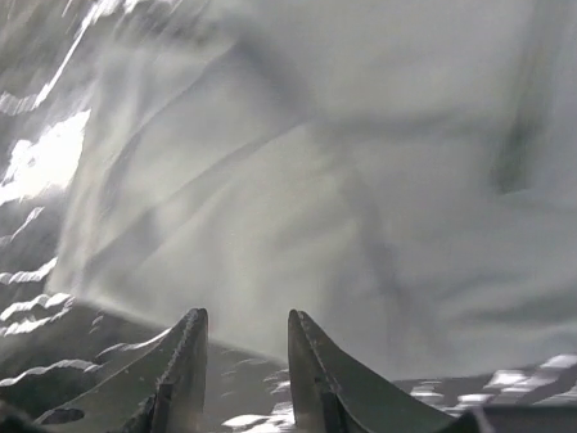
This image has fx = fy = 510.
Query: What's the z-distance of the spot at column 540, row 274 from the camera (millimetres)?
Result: Looks like 238 mm.
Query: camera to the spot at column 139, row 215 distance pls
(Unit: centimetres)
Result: Roughly 21.8 cm from the viewpoint.
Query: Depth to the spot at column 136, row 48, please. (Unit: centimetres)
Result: 19.6 cm.
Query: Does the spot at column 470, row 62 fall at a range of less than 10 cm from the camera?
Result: No
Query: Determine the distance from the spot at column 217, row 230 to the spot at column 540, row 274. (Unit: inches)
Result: Best guess: 5.9 in.
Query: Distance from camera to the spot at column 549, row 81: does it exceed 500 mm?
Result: No
